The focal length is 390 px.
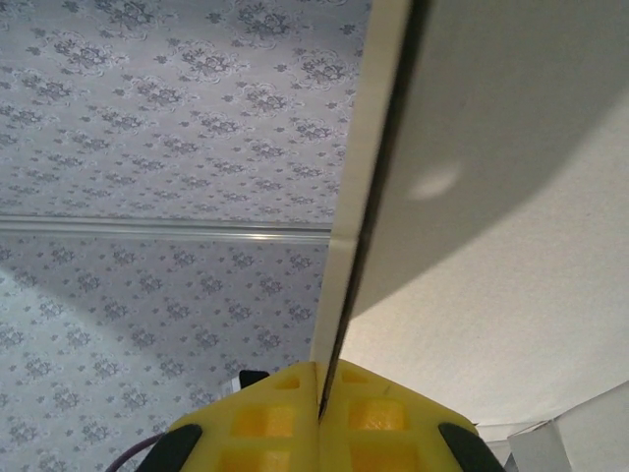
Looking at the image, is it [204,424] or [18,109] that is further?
[18,109]

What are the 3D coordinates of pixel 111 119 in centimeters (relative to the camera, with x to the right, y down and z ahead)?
(-27.4, -15.7, 51.1)

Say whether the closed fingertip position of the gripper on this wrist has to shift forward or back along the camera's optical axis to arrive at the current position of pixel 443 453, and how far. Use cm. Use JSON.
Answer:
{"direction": "back", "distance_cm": 3.8}

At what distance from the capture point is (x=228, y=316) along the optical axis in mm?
822

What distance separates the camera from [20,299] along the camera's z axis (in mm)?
794

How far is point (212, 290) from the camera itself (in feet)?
2.748

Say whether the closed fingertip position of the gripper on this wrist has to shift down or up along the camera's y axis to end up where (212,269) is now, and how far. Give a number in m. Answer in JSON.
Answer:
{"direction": "down", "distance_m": 0.039}

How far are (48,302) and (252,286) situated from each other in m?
0.424

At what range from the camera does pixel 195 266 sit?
851 millimetres

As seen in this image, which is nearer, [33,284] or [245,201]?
[245,201]

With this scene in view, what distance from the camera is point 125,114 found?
50.2cm

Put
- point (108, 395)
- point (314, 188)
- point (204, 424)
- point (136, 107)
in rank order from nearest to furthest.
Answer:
1. point (204, 424)
2. point (136, 107)
3. point (314, 188)
4. point (108, 395)

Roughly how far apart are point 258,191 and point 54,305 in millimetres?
503

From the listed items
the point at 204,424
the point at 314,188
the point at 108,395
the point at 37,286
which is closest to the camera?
the point at 204,424

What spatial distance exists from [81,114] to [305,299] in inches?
21.33

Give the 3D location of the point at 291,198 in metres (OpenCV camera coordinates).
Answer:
(-0.048, -0.074, 0.747)

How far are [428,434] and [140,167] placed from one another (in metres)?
0.667

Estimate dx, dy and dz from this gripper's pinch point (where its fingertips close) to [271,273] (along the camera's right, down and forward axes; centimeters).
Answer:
(-10.0, 4.8, 76.9)

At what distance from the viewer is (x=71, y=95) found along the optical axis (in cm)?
46.6

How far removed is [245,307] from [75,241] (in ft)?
1.332

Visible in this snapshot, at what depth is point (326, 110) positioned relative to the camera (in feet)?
1.627

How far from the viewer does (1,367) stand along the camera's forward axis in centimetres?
75.1

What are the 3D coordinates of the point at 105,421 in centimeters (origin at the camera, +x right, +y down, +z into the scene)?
(-40.7, 35.8, 73.6)

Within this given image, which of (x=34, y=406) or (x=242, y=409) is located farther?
(x=34, y=406)

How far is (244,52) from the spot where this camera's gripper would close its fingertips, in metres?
0.394

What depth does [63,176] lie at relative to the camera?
658 millimetres

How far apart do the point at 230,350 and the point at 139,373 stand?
0.185 metres
